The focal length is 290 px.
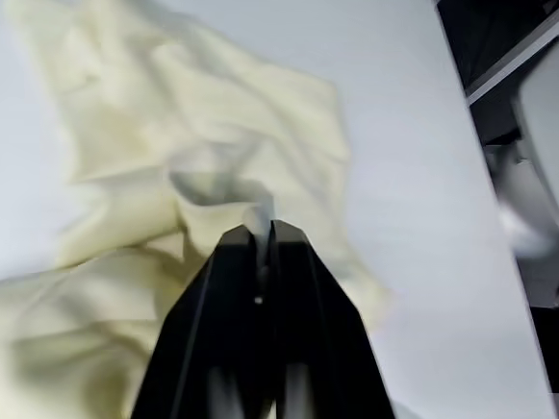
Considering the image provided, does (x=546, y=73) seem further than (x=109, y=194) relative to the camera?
Yes

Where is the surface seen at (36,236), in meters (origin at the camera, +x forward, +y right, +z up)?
(0.139, -0.114, -0.013)

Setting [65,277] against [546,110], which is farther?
[546,110]

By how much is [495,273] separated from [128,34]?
0.892 feet

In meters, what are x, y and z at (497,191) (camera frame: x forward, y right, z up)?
(0.236, 0.180, 0.014)

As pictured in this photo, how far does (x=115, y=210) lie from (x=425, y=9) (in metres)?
0.37

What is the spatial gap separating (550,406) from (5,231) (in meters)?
0.30

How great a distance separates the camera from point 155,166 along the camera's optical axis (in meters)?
0.15

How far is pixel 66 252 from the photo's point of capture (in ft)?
0.41

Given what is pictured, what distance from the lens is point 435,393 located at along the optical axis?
147mm

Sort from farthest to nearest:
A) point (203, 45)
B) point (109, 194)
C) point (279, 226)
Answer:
point (203, 45) > point (109, 194) > point (279, 226)

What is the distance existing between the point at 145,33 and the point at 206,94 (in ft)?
0.17

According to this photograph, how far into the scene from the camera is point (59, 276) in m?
0.12

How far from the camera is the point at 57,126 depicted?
15.7 cm

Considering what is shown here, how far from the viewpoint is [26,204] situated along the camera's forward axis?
0.15 meters

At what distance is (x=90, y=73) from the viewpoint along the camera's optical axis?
164mm

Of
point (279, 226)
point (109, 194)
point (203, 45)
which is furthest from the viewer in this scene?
point (203, 45)

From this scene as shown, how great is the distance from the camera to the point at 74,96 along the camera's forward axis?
158mm

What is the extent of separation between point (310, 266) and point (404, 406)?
0.412 feet

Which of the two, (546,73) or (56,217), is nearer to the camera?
(56,217)

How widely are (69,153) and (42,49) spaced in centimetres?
7.1

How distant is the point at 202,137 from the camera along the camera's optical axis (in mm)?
160

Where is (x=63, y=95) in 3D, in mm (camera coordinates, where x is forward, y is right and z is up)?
(160, -114, 60)
